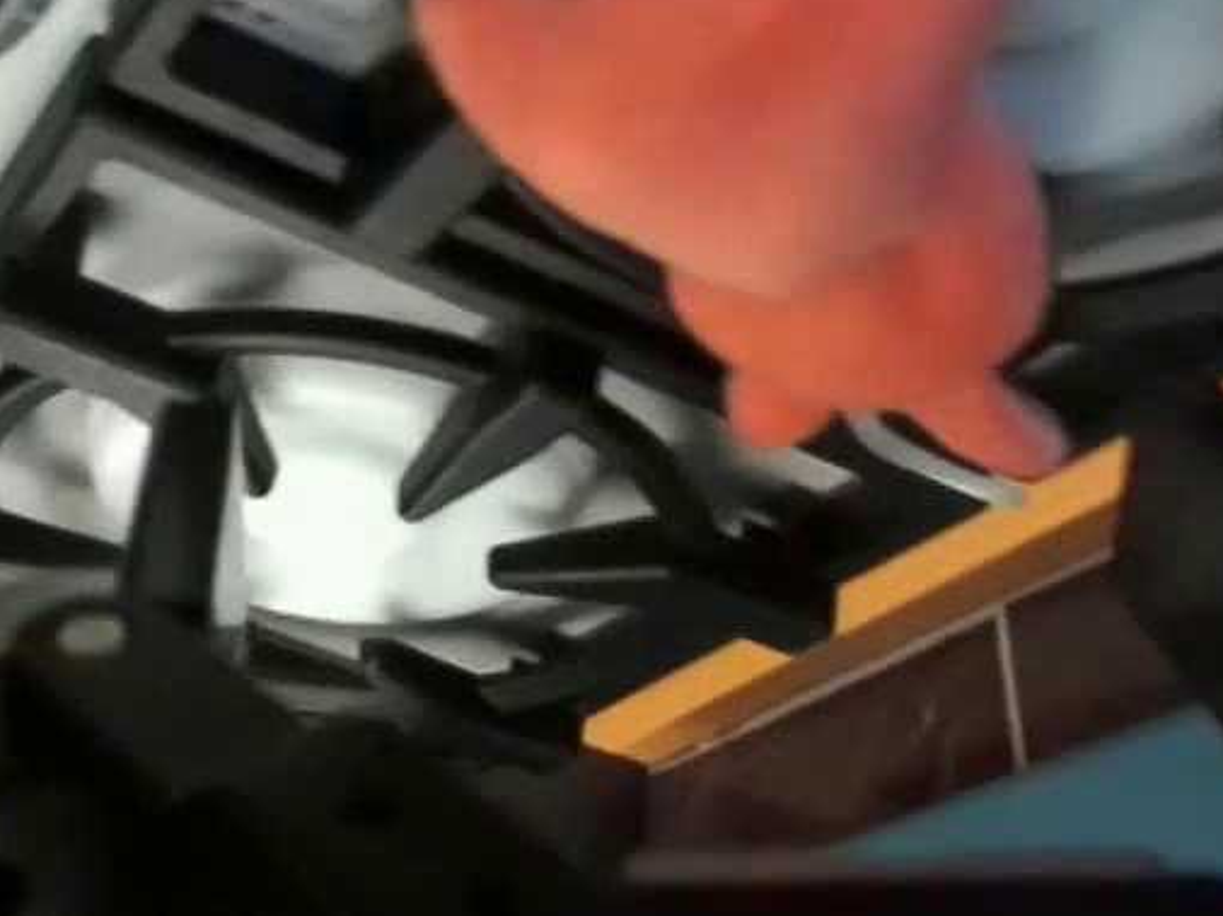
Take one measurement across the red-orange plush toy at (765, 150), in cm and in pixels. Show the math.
True size ≈ 4.4 cm
Edges: (519, 171), (1005, 130)
Size in the image = √((1005 − 519)² + (171 − 130)²) = 488 px
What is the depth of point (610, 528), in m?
0.251
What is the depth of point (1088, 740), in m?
0.287
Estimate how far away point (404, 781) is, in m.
0.093
